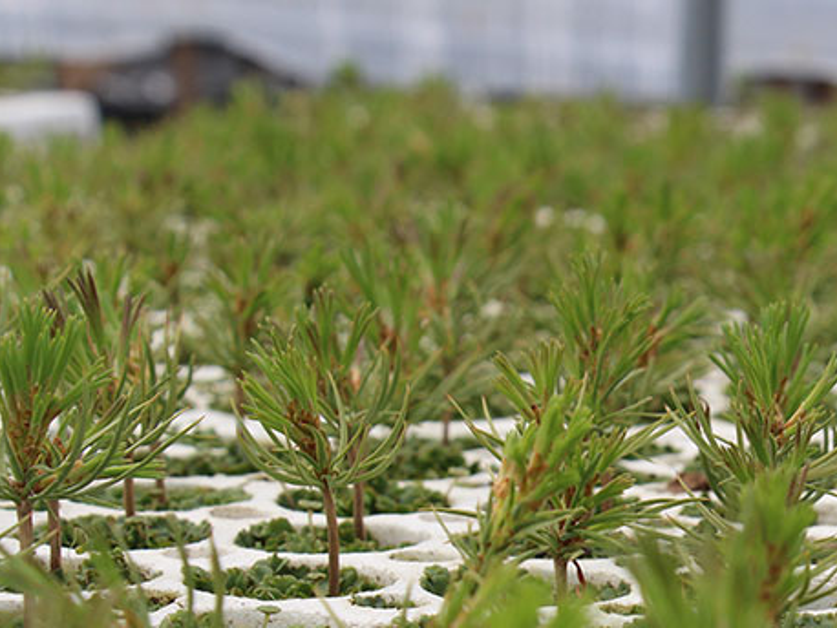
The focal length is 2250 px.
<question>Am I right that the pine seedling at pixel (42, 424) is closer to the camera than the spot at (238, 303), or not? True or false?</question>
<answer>true</answer>
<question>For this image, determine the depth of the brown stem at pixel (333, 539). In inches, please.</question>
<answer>23.4 inches</answer>
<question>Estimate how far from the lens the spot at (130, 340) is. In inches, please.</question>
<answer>24.8 inches</answer>
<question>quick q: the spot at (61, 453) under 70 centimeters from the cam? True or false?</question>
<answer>true</answer>
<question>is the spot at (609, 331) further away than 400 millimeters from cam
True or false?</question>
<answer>true</answer>
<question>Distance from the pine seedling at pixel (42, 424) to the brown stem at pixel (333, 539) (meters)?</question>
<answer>0.080 meters</answer>
